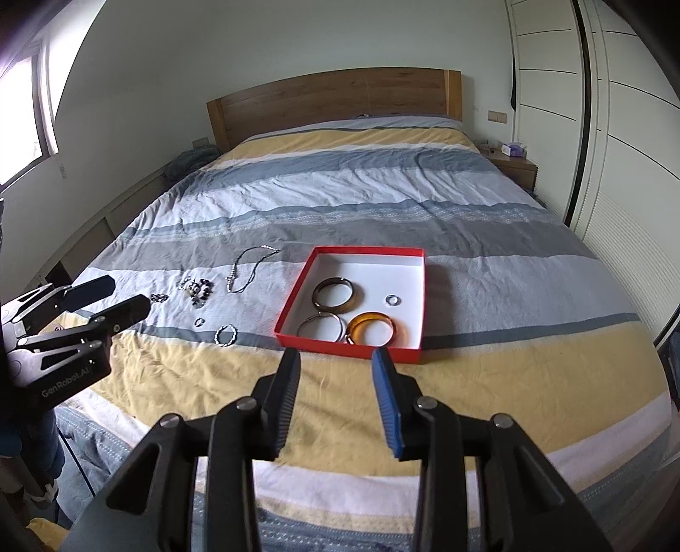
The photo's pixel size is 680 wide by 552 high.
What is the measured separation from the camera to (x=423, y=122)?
1.283 metres

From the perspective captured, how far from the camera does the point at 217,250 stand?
608 mm

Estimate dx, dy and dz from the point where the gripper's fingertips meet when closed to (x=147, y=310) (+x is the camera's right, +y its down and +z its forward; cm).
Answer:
(-13.8, -1.9, 2.4)

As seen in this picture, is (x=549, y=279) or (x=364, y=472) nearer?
(x=364, y=472)

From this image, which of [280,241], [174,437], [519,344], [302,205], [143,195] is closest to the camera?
[174,437]

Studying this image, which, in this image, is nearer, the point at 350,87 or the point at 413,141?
the point at 413,141

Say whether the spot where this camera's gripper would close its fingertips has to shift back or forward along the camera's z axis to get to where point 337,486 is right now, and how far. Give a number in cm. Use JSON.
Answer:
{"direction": "forward", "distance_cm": 8.9}

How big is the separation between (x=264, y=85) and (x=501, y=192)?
1.684 meters

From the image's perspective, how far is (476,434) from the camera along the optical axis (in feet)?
0.211

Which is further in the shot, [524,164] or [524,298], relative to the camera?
[524,164]

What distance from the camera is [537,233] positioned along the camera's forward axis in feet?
1.641

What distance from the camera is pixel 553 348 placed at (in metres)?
0.287

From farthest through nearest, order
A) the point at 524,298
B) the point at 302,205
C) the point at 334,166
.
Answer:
the point at 334,166 → the point at 302,205 → the point at 524,298

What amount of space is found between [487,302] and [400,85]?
1677 mm

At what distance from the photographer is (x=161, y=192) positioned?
1652mm

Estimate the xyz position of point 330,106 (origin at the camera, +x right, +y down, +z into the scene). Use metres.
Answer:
(-0.042, -1.230, 1.484)

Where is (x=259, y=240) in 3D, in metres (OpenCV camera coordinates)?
(-0.183, -0.109, 0.602)

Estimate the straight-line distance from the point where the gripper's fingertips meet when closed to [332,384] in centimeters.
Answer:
21.3

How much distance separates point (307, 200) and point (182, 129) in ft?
6.001

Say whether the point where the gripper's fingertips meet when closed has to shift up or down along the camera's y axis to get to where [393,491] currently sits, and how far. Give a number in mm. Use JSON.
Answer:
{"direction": "down", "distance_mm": 179}

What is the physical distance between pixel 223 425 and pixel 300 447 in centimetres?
24.9

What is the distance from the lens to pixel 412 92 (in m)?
1.349

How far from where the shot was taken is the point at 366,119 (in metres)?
1.372

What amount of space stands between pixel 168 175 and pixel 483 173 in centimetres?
212.5

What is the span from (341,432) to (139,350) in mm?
409

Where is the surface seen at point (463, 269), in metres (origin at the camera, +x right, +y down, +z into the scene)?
(0.236, -0.031, 0.443)

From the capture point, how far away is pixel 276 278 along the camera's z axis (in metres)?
0.492
